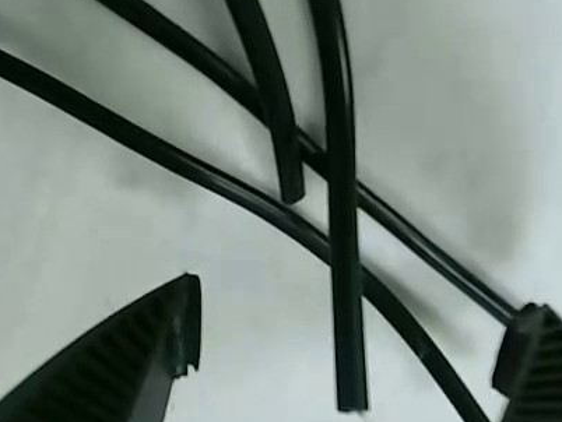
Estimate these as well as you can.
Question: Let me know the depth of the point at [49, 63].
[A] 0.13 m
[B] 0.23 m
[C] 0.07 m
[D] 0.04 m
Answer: [A]

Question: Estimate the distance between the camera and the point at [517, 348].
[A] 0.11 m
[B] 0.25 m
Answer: [A]

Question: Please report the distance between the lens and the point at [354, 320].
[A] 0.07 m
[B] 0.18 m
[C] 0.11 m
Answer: [C]

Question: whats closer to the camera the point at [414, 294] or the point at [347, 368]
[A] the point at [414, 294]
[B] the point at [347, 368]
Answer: [B]

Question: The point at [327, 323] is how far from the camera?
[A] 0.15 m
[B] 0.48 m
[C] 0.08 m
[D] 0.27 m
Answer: [A]

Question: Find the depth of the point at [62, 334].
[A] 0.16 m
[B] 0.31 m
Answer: [A]

